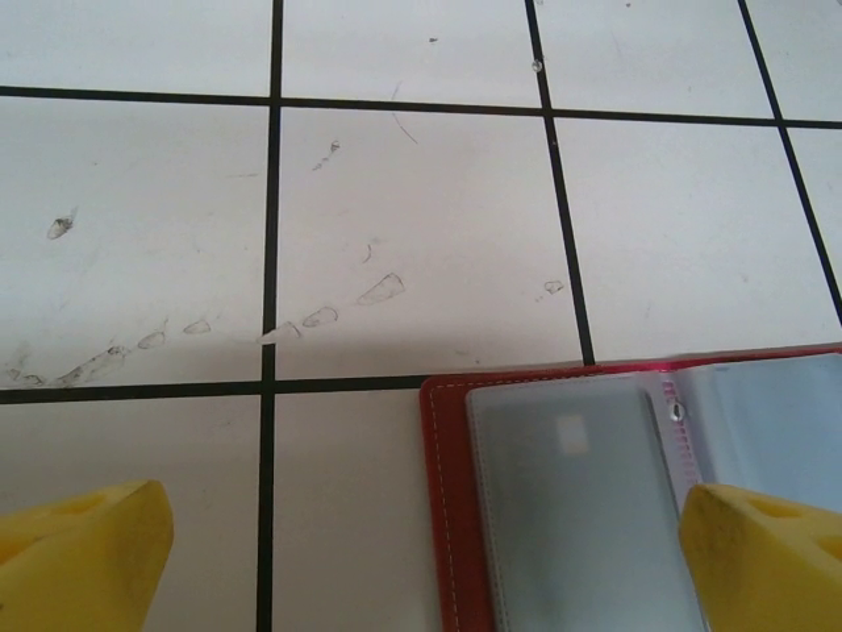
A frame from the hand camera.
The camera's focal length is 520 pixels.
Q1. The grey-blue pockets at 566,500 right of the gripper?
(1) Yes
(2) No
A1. 1

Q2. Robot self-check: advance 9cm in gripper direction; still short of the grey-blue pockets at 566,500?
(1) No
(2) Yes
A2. 1

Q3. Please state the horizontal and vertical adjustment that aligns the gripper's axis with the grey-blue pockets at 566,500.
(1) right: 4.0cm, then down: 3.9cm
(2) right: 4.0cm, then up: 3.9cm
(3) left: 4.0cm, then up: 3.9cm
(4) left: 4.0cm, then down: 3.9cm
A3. 1

